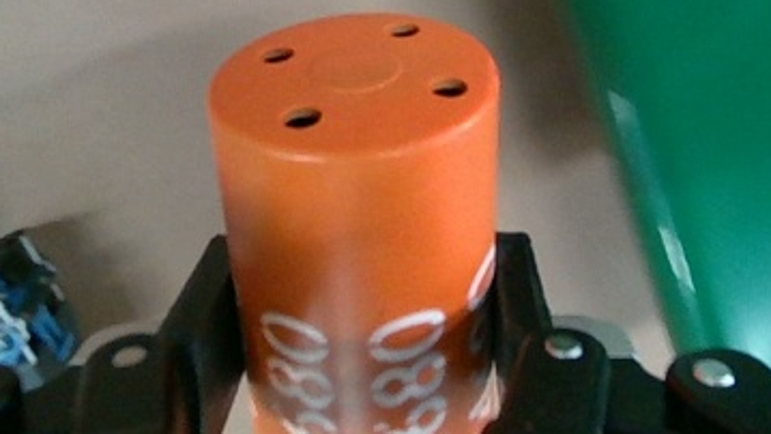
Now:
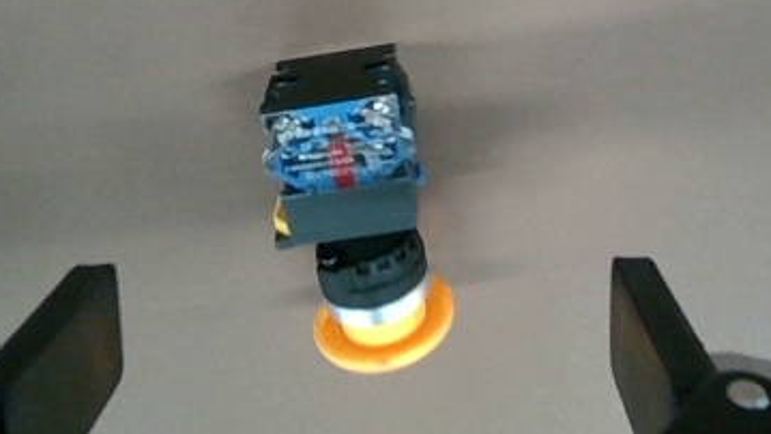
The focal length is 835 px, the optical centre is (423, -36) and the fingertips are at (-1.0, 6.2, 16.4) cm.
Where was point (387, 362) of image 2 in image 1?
out of view
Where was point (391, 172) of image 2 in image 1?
[15, 361]
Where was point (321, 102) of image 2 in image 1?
out of view
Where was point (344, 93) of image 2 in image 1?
out of view
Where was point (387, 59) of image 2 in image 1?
[4, 250]
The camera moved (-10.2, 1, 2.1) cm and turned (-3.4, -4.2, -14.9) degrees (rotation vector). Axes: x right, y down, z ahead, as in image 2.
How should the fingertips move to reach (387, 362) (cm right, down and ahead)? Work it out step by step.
In image 1: out of view, so can't triangulate
Depth ≈ 21.8 cm
Right of the camera = (x - centre x) × depth / focal length = (387 - 423) × 21.8 / 835 = -0.9 cm
Down from the camera = (y - centre y) × depth / focal length = (362 - (-36)) × 21.8 / 835 = 10.4 cm
From the fingertips = (right, down, depth) - fingertips = (-0.9, 10.4, 21.8) - (-1.0, 6.2, 16.4) = (0.1, 4.2, 5.4) cm
Between the fingers? no
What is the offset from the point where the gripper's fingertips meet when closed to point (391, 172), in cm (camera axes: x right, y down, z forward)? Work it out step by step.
In image 1: (15, 361)
Lens distortion: small
Corrected for the turn = (15, 361) rotated by (3.4, 4.2, 14.9) degrees = (20, 187)
Parallax in x = 20 - 391 = -371 px
Pixels from centre = 20 - 423 = -403 px
Depth = (focal length × move right - pixels from centre × move ahead) / parallax = (835 × (-10.2) - (-403) × 2.1) / (-371) = (-8517 - (-846.3)) / (-371) = -7670.7 / (-371) = 20.7 cm
Right of the camera = (x - centre x) × depth / focal length = (391 - 423) × 20.7 / 835 = -0.8 cm
Down from the camera = (y - centre y) × depth / focal length = (172 - (-36)) × 20.7 / 835 = 5.2 cm
From the fingertips = (right, down, depth) - fingertips = (-0.8, 5.2, 20.7) - (-1.0, 6.2, 16.4) = (0.2, -1.0, 4.3) cm
Between the fingers? no
